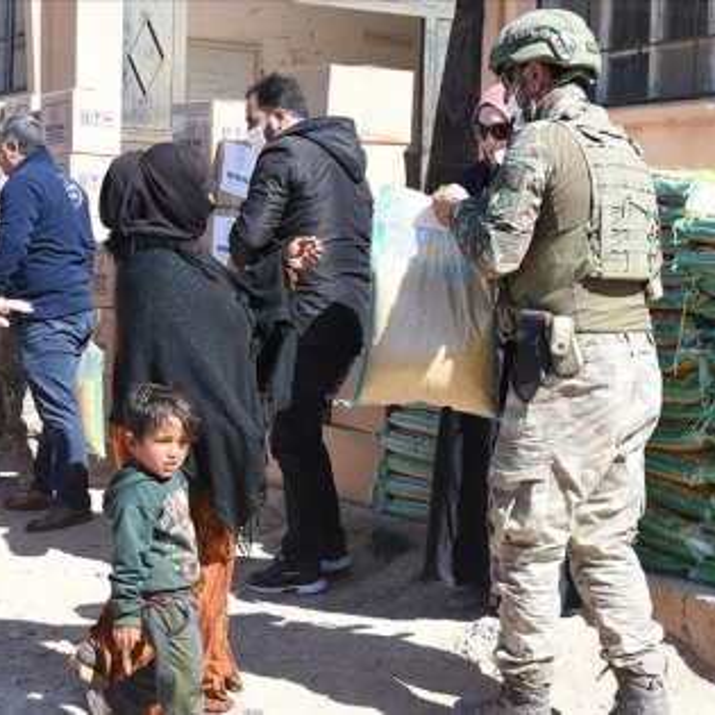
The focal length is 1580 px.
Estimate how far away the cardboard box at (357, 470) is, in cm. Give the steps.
Edges: (352, 429), (353, 503)
Actual size ≈ 31.8 cm
Apparent size = sqrt((353 - 352)^2 + (503 - 429)^2) = 74 px
Depth = focal length * actual size / apparent size = 1580 * 31.8 / 74 = 679.0 cm
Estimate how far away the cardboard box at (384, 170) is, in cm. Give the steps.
Edges: (373, 143), (373, 197)
Actual size ≈ 25.1 cm
Apparent size = 197 - 143 = 54 px
Depth = focal length * actual size / apparent size = 1580 * 25.1 / 54 = 734.4 cm
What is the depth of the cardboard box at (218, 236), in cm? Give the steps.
Edges: (231, 209), (223, 264)
Actual size ≈ 26.6 cm
Apparent size = sqrt((231 - 223)^2 + (264 - 209)^2) = 56 px
Depth = focal length * actual size / apparent size = 1580 * 26.6 / 56 = 750.5 cm
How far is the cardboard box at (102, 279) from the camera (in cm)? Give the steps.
Edges: (103, 243), (102, 307)
Actual size ≈ 33.7 cm
Apparent size = sqrt((103 - 102)^2 + (307 - 243)^2) = 64 px
Depth = focal length * actual size / apparent size = 1580 * 33.7 / 64 = 832.0 cm
